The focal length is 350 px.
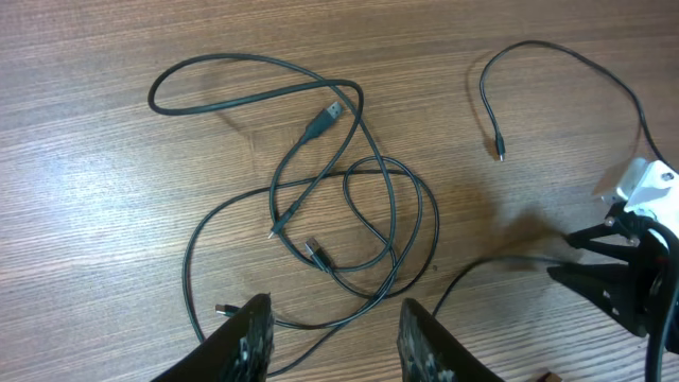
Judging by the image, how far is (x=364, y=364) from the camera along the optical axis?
0.317 m

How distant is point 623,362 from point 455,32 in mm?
380

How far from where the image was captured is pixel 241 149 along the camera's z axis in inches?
12.35

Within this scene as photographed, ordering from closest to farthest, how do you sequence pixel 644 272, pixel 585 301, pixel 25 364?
pixel 644 272 < pixel 25 364 < pixel 585 301

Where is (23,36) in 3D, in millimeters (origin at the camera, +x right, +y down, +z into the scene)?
(-274, -135, 296)

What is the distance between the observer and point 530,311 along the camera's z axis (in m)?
0.341

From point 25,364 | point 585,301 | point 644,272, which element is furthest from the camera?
point 585,301

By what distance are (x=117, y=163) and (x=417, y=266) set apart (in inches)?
11.31

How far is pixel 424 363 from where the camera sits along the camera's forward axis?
6.9cm

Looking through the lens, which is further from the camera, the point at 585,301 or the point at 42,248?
the point at 585,301

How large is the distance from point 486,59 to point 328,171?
200 millimetres

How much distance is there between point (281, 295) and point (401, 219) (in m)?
0.132

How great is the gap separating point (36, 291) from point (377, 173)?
12.21 inches

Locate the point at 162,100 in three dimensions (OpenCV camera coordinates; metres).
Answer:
(-0.159, -0.082, 0.307)

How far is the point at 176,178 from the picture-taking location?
0.305 m

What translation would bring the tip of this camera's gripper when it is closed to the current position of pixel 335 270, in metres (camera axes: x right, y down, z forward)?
(-0.003, 0.038, 0.221)

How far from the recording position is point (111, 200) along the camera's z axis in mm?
297

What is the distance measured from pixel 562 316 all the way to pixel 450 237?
0.475 ft

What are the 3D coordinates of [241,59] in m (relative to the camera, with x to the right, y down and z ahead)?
(-0.092, -0.122, 0.318)

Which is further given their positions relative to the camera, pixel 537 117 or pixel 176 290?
pixel 537 117

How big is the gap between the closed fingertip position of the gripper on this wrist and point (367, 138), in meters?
0.219

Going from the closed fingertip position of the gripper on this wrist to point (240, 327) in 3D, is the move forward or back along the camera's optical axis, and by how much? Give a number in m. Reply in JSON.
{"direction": "back", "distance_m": 0.023}

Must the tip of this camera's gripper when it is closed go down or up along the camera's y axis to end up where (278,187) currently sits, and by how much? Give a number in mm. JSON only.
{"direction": "up", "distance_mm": 38}

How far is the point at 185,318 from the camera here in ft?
0.982

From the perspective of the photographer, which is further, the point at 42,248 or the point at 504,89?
the point at 504,89

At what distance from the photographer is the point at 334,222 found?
0.320 m

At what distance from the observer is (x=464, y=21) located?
0.349m
